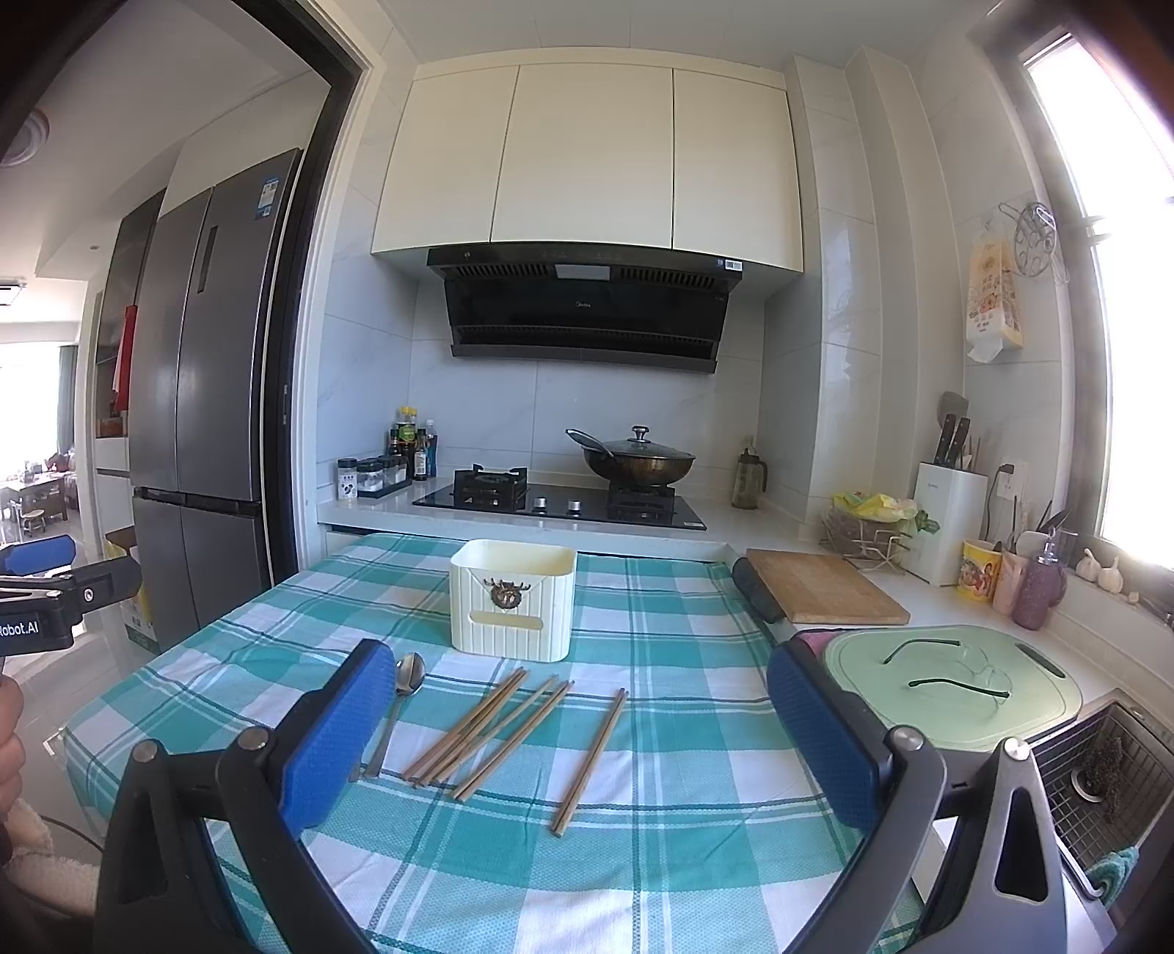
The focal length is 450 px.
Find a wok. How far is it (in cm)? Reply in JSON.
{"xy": [633, 461], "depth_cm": 113.1}
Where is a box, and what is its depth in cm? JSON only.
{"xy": [511, 594], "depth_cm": 54.3}
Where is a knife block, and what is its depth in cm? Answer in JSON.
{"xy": [947, 494], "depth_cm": 69.0}
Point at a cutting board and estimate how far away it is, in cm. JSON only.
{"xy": [817, 588], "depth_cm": 65.0}
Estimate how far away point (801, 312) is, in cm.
106.1
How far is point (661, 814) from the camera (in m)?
0.318
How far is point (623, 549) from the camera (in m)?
0.991
